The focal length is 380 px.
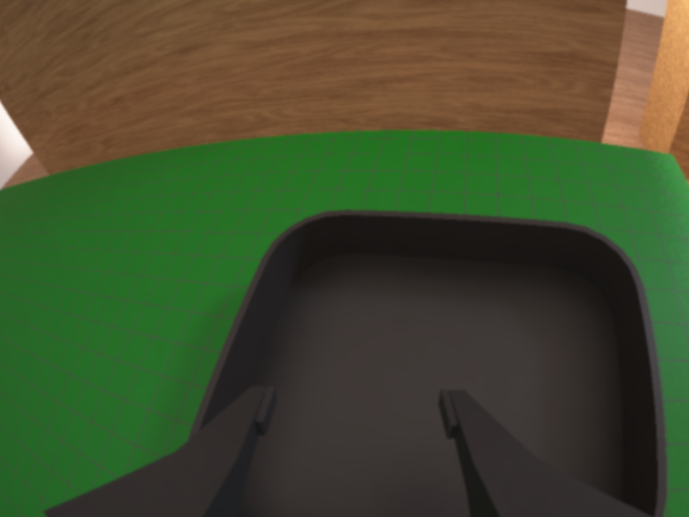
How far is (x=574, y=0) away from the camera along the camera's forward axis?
374 millimetres

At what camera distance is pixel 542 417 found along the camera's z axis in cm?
16.9

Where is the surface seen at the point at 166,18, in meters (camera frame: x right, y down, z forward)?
(-0.328, -0.438, 0.547)

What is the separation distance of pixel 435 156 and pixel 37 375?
43.0cm

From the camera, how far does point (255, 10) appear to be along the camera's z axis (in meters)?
0.518

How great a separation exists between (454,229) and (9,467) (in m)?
0.421

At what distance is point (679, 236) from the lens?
0.218 m

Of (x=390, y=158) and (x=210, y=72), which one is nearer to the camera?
(x=390, y=158)

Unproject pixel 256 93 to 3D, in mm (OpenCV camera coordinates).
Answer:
(-165, -307, 650)

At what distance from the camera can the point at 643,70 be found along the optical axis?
1.686 metres

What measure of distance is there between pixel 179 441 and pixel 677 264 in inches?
14.51

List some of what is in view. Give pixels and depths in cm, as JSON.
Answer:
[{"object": "tray", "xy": [419, 330], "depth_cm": 22.0}]

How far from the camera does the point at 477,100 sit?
554 mm

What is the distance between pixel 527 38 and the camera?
1.463 ft

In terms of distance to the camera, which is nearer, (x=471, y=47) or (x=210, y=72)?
(x=471, y=47)

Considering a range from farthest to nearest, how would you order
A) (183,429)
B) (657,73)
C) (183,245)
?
(657,73)
(183,245)
(183,429)

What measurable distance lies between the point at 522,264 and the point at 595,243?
54 millimetres

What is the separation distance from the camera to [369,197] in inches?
12.25
